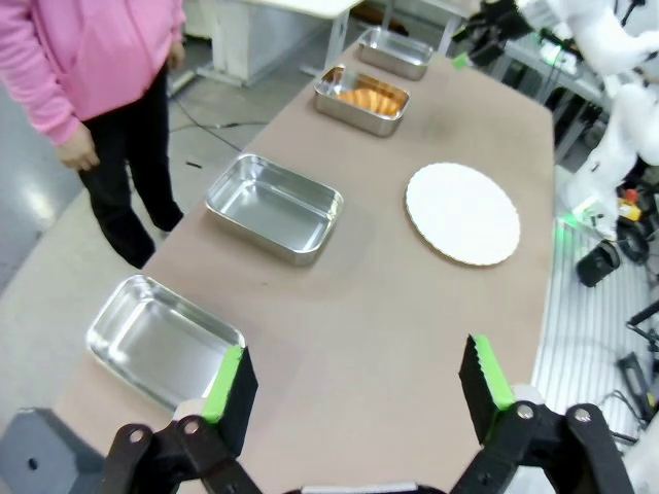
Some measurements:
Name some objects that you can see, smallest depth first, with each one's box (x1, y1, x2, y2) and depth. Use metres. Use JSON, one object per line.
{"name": "silver metal tray", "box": [86, 275, 245, 410], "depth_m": 0.450}
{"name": "silver metal tray", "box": [206, 154, 344, 266], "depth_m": 0.586}
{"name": "white round plate", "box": [406, 163, 521, 266], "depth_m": 0.642}
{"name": "croissant", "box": [338, 89, 401, 116], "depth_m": 0.731}
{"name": "silver metal tray", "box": [315, 66, 410, 137], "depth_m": 0.769}
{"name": "silver metal tray", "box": [358, 27, 435, 80], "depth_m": 0.914}
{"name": "white table", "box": [490, 34, 612, 163], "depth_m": 1.278}

